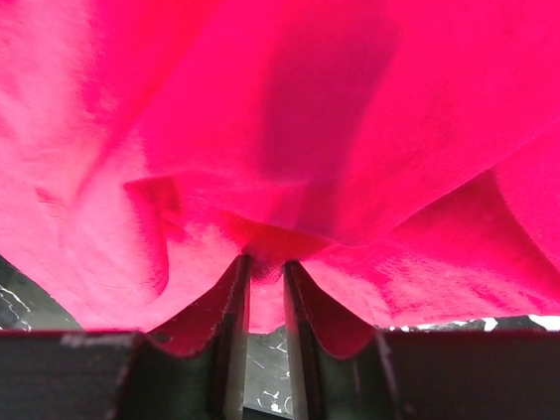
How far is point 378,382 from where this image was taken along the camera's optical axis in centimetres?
3.3

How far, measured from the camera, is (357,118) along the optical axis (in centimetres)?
9.4

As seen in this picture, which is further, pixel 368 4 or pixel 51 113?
pixel 51 113

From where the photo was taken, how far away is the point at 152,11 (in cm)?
8.9

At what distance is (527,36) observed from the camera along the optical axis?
7.5 cm

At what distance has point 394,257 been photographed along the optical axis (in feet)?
0.42

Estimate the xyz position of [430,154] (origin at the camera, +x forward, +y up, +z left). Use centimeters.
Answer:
(9.4, 1.3, -3.6)

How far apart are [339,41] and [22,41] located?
3.12 inches

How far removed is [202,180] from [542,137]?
0.281 feet

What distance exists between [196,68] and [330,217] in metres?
0.06

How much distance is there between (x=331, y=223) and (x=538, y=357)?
8.4 cm

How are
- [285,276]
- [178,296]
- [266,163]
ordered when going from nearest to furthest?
[266,163] < [285,276] < [178,296]

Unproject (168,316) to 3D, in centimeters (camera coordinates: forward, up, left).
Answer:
(21.0, -5.8, 6.1)

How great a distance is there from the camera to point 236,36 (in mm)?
84

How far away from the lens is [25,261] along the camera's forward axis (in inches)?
8.25

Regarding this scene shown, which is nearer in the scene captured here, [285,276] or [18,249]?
[285,276]

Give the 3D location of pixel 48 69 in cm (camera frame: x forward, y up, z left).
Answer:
(10.0, 3.7, 6.1)

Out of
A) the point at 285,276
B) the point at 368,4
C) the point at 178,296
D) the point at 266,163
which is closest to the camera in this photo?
the point at 368,4

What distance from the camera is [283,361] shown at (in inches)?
8.71

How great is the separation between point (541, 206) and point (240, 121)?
0.259 ft

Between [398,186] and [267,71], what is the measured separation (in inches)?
1.75

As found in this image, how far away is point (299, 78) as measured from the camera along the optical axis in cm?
8.8

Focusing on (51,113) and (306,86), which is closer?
(306,86)
